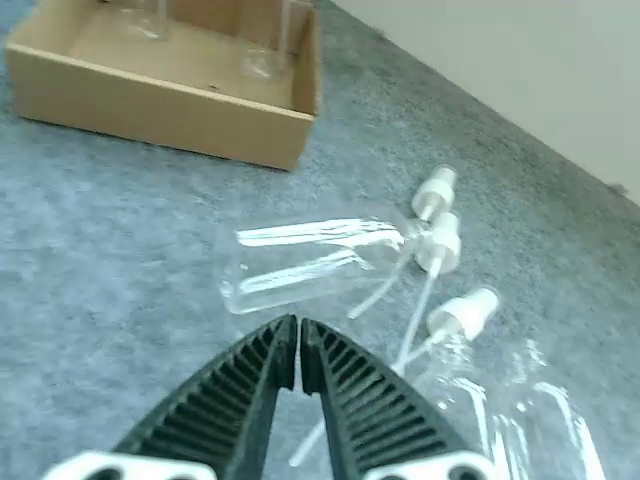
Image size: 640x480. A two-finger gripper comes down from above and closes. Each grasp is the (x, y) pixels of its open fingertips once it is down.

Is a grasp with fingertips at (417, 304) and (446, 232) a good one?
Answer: No

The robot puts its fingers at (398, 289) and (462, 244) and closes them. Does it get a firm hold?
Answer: No

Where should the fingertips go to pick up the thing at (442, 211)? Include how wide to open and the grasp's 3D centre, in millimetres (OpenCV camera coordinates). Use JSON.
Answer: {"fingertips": [[394, 192], [471, 242]], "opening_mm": 57, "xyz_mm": [64, -15, 286]}

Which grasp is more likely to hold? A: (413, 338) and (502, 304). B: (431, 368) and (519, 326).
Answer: A

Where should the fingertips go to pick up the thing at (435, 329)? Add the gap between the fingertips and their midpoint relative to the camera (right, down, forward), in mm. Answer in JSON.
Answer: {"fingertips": [[438, 289], [489, 357]], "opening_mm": 43, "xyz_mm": [70, 43, 239]}

